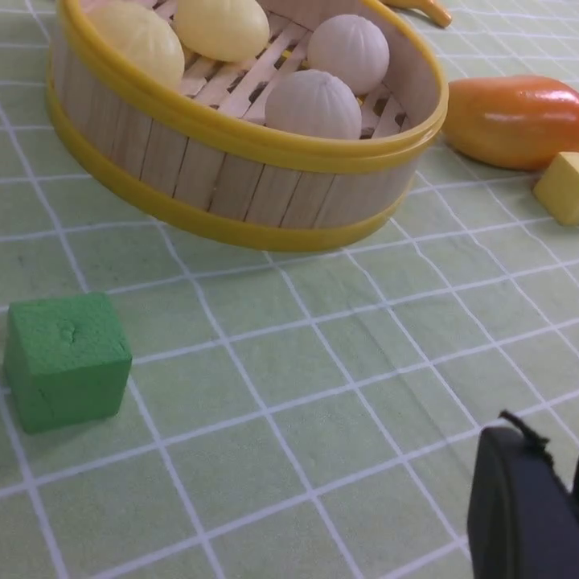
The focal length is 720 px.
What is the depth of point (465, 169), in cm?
49.6
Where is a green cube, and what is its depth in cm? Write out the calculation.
Location: (69, 355)
Opposite edges: (53, 299), (81, 421)
Apparent span = √((81 − 53)² + (421 − 299)²) = 125 px
True span ≈ 4.6 cm
Distance from the camera = focal length × true span ÷ apparent span = 720 × 4.6 ÷ 125 = 26.5 cm
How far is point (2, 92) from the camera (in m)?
0.39
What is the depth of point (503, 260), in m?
0.43
